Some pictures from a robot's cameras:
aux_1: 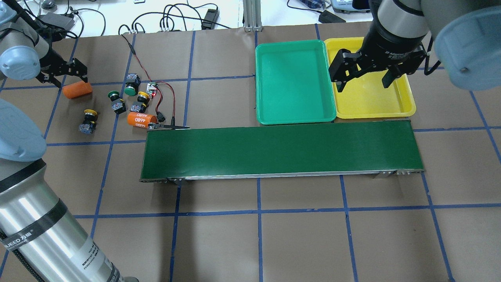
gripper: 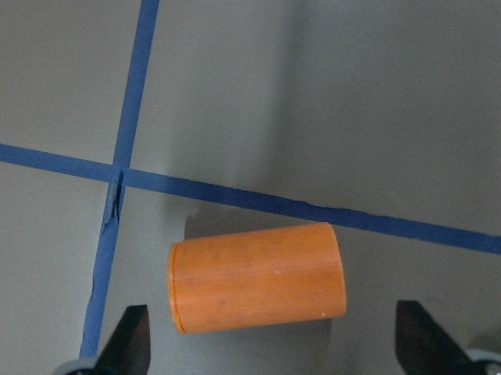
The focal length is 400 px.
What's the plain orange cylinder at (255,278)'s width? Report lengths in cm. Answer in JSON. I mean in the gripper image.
{"estimate_cm": 4.3}

